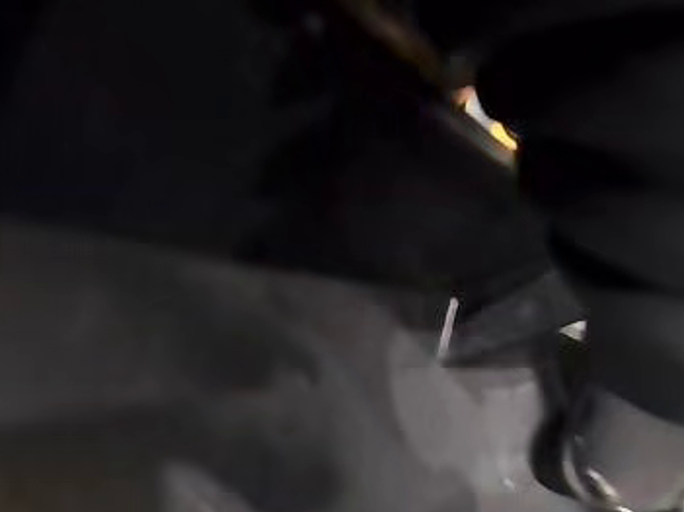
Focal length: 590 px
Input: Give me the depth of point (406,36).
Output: roughly 6.5 cm
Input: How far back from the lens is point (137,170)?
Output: roughly 9.5 cm
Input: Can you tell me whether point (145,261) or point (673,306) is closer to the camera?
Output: point (673,306)
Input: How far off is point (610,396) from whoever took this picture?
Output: roughly 8.5 cm
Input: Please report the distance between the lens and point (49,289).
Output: roughly 9.8 cm
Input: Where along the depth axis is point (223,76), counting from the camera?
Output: roughly 8.4 cm
